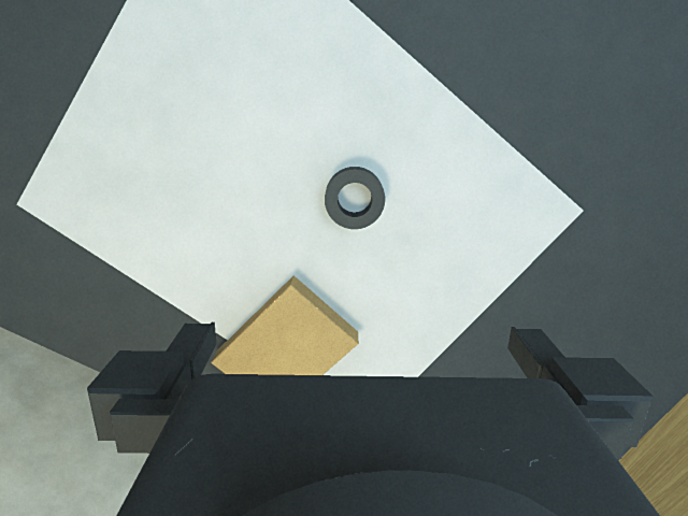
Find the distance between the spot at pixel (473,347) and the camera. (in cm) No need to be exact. about 48 centimeters
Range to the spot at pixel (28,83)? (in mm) about 388 millimeters
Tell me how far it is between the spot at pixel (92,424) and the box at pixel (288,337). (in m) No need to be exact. about 0.41 meters
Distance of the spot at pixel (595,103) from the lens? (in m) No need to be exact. about 0.39 meters
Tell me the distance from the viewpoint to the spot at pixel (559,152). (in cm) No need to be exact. about 41 centimeters
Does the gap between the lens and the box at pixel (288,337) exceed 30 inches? nope
